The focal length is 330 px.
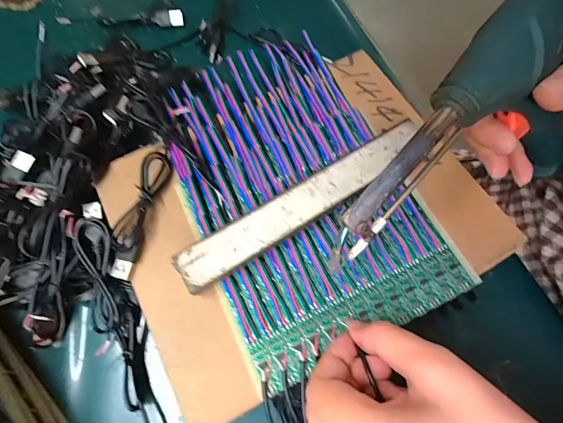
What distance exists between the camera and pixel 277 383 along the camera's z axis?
20.4 centimetres

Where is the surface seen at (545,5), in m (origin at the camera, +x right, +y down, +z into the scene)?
(0.133, -0.104, 0.166)

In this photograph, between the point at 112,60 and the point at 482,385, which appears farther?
the point at 112,60

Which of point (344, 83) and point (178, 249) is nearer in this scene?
point (178, 249)

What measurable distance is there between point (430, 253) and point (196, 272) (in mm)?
161

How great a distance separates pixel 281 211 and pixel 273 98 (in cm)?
10.9

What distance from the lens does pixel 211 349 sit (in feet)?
0.710

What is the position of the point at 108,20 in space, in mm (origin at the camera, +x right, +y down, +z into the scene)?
(-184, -202, 350)

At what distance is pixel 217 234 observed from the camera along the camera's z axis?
0.709ft

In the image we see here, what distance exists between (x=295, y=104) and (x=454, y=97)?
5.23 inches

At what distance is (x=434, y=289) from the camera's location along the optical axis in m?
0.223

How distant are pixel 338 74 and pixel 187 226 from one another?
18.7 centimetres

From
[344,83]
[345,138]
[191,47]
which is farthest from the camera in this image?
[191,47]

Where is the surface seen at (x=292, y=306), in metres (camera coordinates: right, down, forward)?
(0.007, 0.064, 0.222)

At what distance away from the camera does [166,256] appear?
23.7 cm

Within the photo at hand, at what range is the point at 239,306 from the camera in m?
0.221

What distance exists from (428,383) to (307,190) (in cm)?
13.0

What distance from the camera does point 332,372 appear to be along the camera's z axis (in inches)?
6.98

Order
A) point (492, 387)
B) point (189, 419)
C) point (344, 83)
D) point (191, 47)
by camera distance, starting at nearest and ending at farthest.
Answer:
point (492, 387) → point (189, 419) → point (344, 83) → point (191, 47)

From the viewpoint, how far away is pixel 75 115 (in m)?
0.270

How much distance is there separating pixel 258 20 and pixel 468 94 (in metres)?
0.295

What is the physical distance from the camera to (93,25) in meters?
0.360

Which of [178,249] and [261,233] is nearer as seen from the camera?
[261,233]
